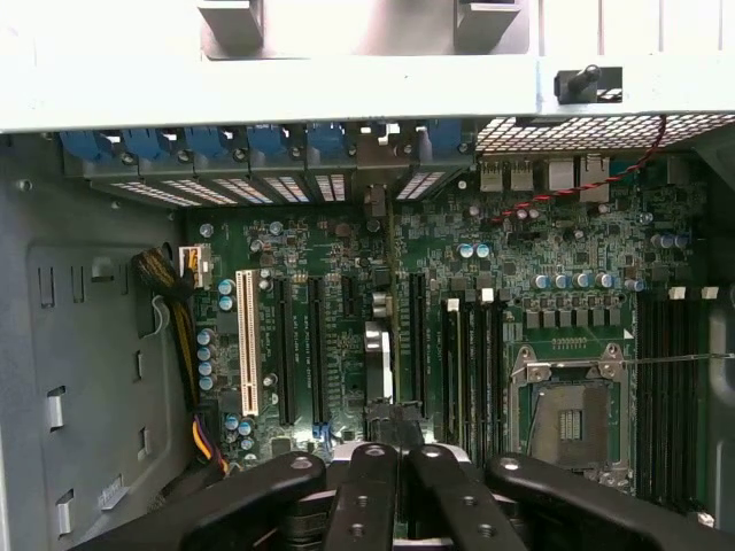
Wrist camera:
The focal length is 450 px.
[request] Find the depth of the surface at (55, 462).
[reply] It's roughly 155 mm from the lens.
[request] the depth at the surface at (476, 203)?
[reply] 276 mm or so.
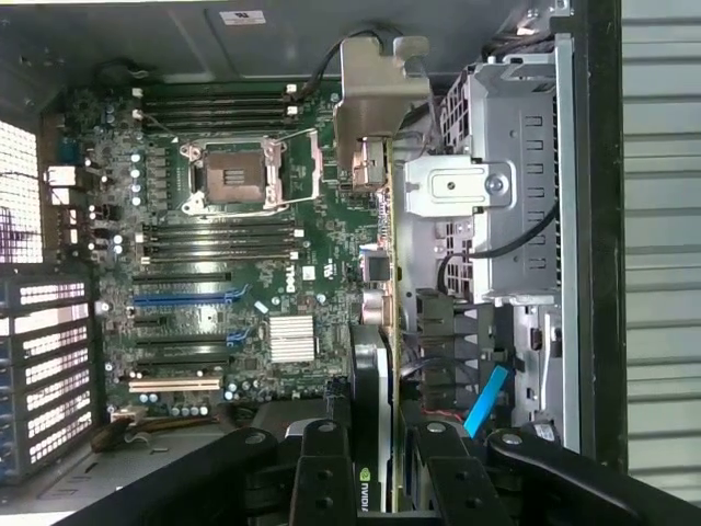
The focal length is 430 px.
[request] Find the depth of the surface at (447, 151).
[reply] It's roughly 381 mm from the lens.
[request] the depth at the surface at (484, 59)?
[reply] 371 mm or so.
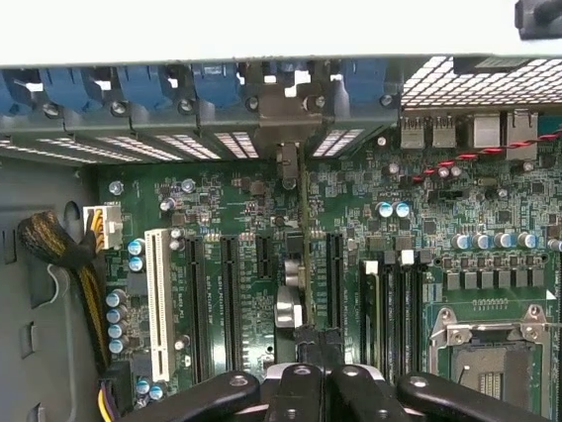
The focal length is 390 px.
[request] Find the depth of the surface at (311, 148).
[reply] It's roughly 184 mm from the lens.
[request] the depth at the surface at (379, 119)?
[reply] 121 mm or so.
